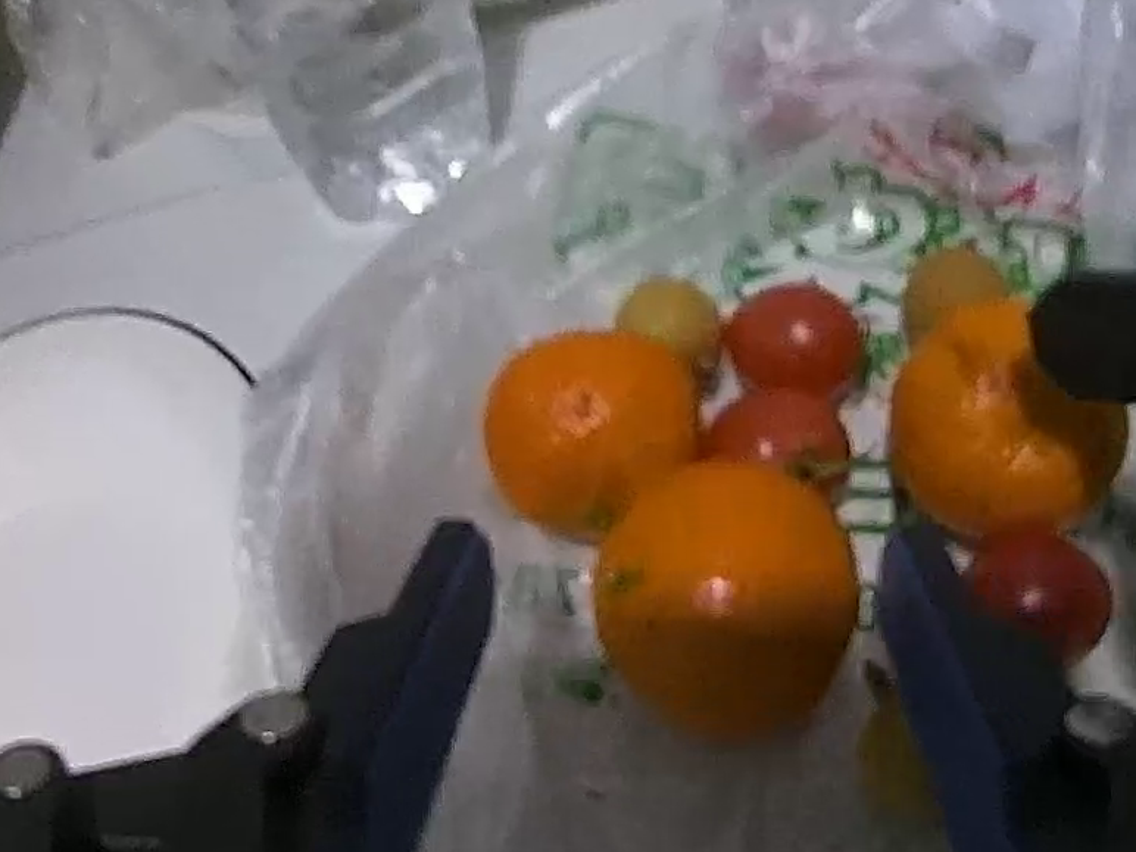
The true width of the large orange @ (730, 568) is 4.0cm.
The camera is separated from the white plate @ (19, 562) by 17.3cm.
